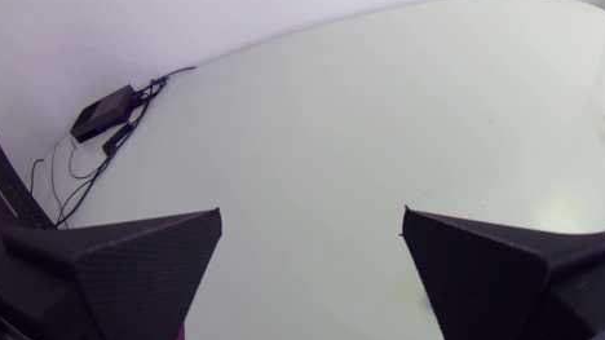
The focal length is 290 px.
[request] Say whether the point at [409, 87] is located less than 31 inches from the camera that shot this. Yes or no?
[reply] Yes.
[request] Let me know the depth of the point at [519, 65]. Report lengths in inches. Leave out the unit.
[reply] 17.0
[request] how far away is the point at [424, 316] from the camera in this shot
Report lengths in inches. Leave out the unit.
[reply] 10.6
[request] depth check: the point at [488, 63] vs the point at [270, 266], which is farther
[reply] point at [488, 63]
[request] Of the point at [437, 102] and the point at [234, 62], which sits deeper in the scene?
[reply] point at [234, 62]
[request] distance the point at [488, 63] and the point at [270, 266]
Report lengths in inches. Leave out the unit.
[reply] 20.6
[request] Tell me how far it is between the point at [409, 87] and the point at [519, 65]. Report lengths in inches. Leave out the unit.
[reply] 9.7
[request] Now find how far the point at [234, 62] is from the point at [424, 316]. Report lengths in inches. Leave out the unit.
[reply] 27.4
